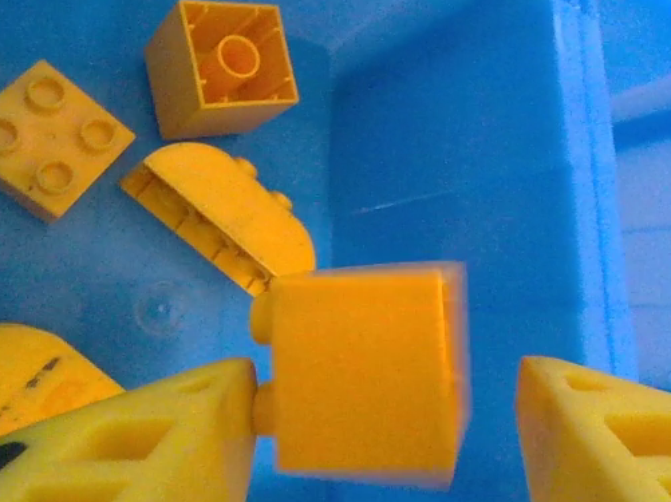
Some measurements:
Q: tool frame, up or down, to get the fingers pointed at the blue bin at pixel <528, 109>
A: Up.
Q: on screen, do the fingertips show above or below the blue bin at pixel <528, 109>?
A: Below.
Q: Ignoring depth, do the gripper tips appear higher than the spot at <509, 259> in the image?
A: Nope.
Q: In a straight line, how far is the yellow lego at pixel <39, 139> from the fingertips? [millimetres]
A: About 114 millimetres.
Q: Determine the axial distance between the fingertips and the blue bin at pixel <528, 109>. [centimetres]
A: About 7.3 centimetres.
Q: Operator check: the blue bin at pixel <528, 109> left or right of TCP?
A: Right.
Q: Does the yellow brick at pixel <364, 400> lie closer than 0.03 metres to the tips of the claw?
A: Yep.
